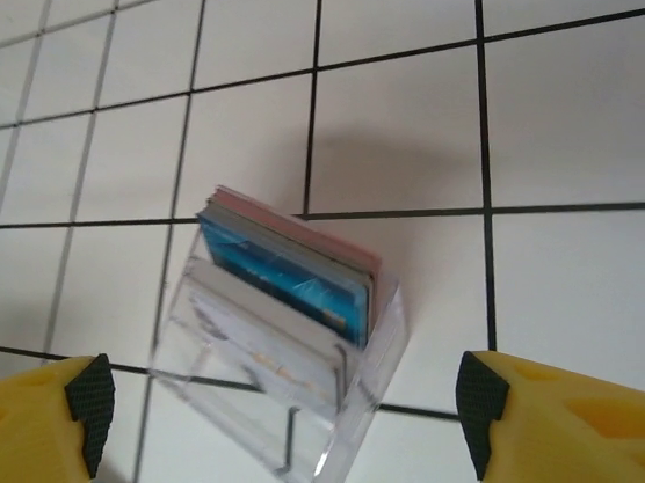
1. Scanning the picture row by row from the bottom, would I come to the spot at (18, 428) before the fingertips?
Yes.
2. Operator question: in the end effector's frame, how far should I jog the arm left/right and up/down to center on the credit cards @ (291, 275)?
To center the credit cards @ (291, 275) on the tool axis, the gripper moves 0.2 in right and 1.5 in down.
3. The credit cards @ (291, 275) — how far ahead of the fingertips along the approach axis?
The fingertips would draw even with the credit cards @ (291, 275) after a forward move of 3.6 in.
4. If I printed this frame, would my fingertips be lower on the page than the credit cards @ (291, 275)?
Yes.
